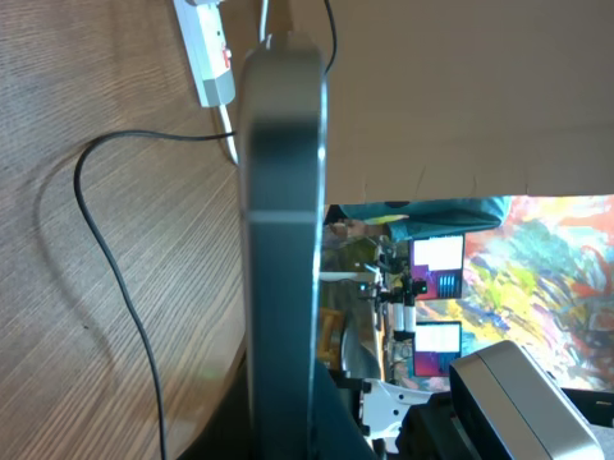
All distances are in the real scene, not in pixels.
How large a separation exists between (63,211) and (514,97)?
2.567 ft

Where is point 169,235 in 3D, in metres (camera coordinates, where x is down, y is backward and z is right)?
(0.006, -0.391, -0.132)

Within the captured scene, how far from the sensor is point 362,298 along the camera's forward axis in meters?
2.00

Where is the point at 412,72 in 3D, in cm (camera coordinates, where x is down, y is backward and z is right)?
(-29.5, -78.2, 19.6)

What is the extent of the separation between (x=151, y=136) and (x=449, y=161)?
0.67 metres

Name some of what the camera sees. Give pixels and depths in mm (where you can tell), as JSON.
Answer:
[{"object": "phone", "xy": [285, 219], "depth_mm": 48}, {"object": "socket", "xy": [207, 51], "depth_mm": 414}, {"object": "thin black cable", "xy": [120, 281]}]

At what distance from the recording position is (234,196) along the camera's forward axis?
532 mm

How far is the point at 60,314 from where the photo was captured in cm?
26.8

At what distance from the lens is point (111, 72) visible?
31.6 centimetres

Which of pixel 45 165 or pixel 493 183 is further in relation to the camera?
pixel 493 183

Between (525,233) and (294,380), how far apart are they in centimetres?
276.2

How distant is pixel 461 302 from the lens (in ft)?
8.91

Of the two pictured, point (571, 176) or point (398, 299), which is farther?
point (398, 299)

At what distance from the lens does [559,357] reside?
2810mm

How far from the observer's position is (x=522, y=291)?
2645mm

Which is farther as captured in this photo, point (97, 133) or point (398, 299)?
point (398, 299)

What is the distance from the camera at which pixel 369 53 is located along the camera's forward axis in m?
0.78

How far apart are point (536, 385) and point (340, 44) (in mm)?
758
